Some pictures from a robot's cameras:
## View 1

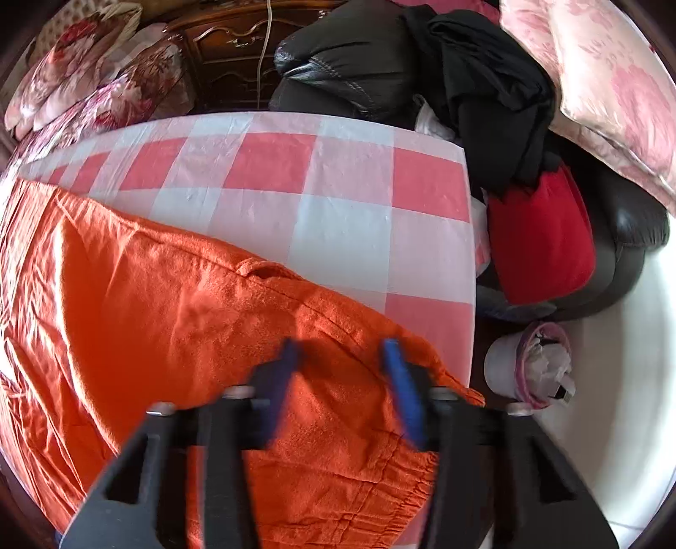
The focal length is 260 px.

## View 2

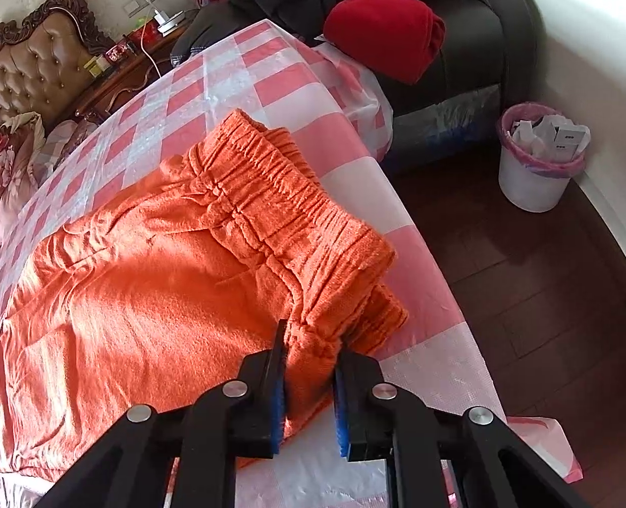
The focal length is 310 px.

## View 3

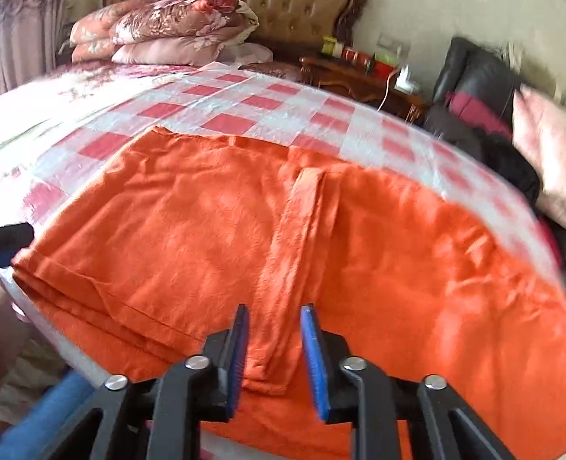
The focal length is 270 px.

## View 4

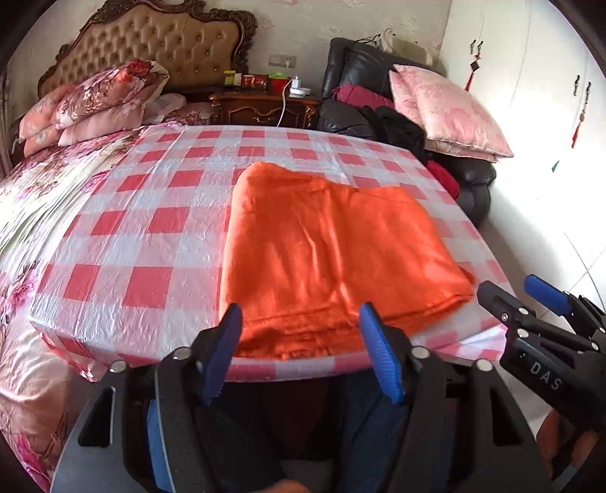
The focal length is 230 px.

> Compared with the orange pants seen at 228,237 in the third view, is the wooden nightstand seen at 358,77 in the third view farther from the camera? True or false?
True.
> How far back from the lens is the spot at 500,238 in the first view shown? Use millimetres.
295
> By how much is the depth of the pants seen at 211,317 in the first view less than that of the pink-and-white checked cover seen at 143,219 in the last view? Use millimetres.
166
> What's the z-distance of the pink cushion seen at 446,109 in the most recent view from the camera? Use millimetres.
719
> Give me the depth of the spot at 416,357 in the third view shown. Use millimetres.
144
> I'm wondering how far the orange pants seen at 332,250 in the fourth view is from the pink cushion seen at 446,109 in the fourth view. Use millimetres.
950
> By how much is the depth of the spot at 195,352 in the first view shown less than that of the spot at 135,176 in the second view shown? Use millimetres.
162
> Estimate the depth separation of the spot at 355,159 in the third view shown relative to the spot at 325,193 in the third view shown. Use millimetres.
98
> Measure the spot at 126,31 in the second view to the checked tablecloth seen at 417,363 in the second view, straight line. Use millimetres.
1672
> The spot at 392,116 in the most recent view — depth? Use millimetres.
815
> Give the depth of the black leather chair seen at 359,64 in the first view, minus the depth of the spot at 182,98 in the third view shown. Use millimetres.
-133
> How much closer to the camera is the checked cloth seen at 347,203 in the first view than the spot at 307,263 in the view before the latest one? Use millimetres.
24
